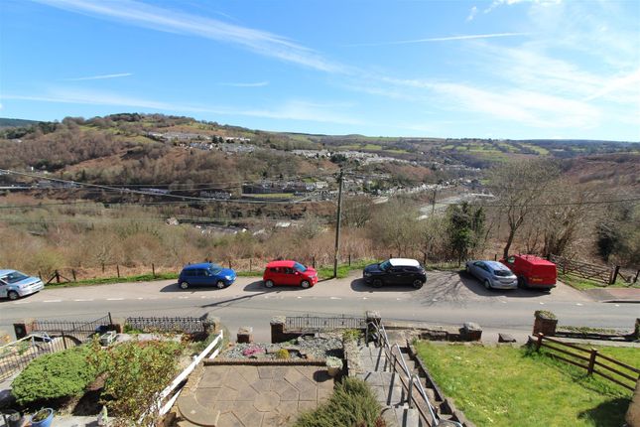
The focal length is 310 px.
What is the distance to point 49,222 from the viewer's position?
110 ft

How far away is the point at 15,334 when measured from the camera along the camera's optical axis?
12859 millimetres

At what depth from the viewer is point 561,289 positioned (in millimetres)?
17031

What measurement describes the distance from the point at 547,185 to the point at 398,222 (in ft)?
36.7

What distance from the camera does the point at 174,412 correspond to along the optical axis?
630cm

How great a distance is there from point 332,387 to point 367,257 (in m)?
16.4

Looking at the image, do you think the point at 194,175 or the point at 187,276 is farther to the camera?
the point at 194,175

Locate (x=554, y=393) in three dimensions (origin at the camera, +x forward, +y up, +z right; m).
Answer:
(7.81, -4.60, 5.98)

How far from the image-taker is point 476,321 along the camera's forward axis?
13602mm

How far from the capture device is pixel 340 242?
25.8 metres

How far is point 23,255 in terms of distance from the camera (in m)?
21.4

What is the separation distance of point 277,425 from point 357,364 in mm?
2451

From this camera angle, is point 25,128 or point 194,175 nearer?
point 194,175

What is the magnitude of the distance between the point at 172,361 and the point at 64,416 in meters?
4.17

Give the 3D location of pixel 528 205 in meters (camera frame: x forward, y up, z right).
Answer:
(21.70, 0.60, 14.80)

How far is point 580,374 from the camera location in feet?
28.8

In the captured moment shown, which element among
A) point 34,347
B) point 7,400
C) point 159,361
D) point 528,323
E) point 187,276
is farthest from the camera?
point 187,276

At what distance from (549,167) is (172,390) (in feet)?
90.5

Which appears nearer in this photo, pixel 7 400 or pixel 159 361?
pixel 159 361

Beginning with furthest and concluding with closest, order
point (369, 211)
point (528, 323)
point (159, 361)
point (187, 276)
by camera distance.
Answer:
point (369, 211), point (187, 276), point (528, 323), point (159, 361)

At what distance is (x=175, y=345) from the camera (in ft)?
30.7

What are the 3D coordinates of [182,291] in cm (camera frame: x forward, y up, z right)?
(1738, -443, -784)

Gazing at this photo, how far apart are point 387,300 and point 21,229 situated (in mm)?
37786
